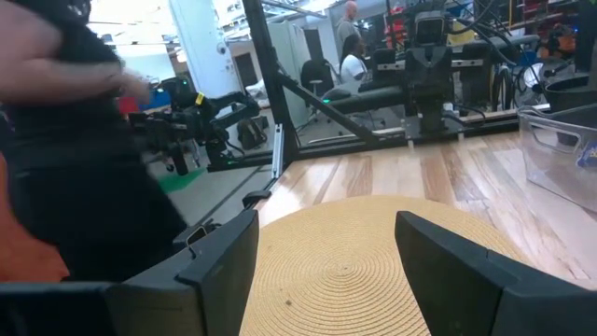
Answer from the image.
Measured from the camera, the mat @ (374, 247) is 39.2 cm away.
The z-distance from the camera to the spot at pixel (440, 75) is 50.2 cm.
The z-distance from the camera to the spot at pixel (353, 127) is 76.0 cm.
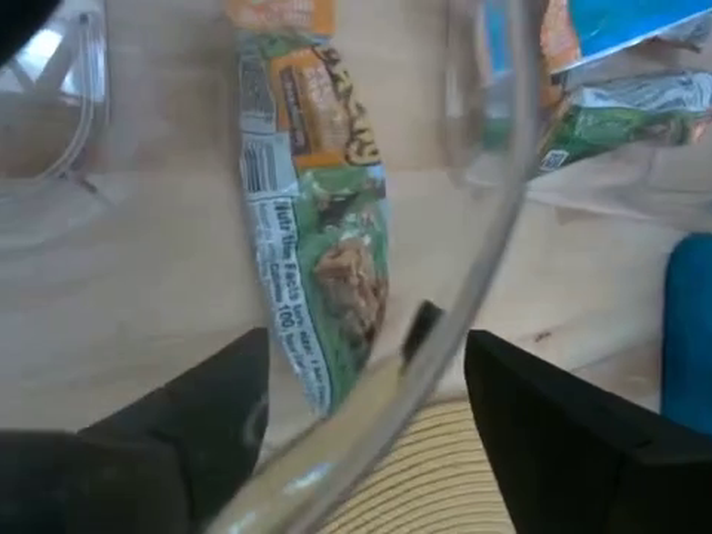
Measured from the camera, the green-and-orange granola bar @ (319, 252) is 12.7 cm away.
The z-distance from the camera to the spot at pixel (399, 508) is 19.2 cm.
The z-distance from the camera to the spot at pixel (589, 475) is 6.6 cm.
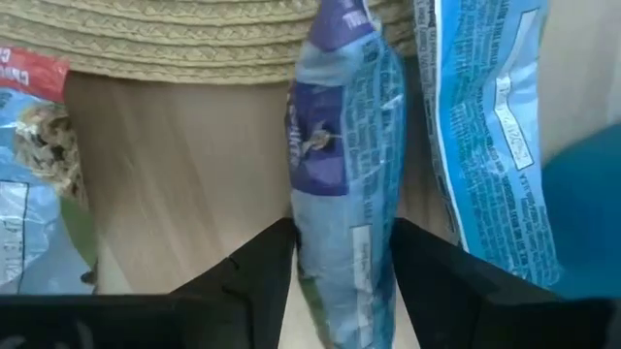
Measured from the camera, the wrapper @ (345, 241) is 8.4 cm away.
The z-distance from the camera to the spot at pixel (406, 229) is 9.6 cm.
The z-distance from the camera to the spot at pixel (251, 174) is 9.1 cm.
